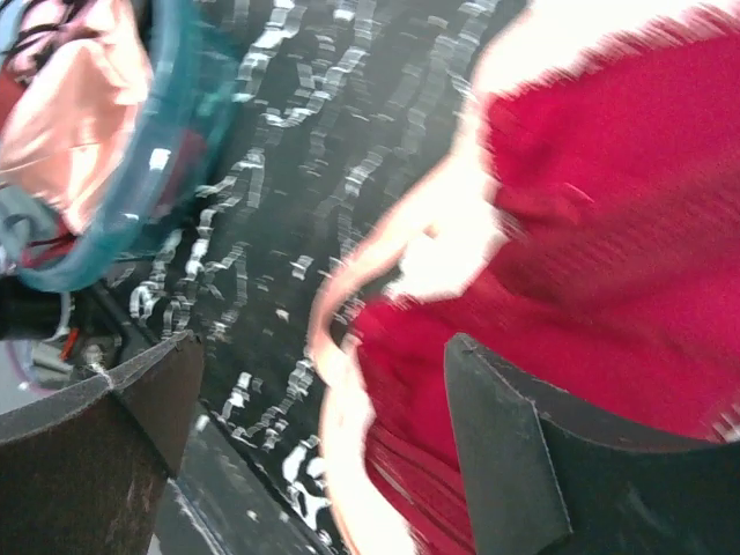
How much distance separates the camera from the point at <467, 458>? Seen from the camera, the point at <467, 458> lies at a depth of 12.3 cm.
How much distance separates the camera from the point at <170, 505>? Seen from the camera, the point at <170, 505> lies at a depth of 38.1 cm.
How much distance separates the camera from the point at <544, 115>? Seen from the camera, the point at <544, 115> lies at a depth of 20.3 cm.
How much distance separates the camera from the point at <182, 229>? Seen from the camera, the point at <182, 229> lies at a depth of 39.3 cm.
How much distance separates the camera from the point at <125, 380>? Seen from the camera, the point at <125, 380> lies at a depth of 9.8 cm.
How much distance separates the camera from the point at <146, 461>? Seen from the camera, the point at <146, 461> lies at a depth of 10.4 cm.
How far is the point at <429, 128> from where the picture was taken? The point at <429, 128> appears at a camera distance of 28.5 cm.
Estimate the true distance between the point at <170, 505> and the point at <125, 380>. The point at <170, 505> and the point at <125, 380> are 34.1 cm apart.
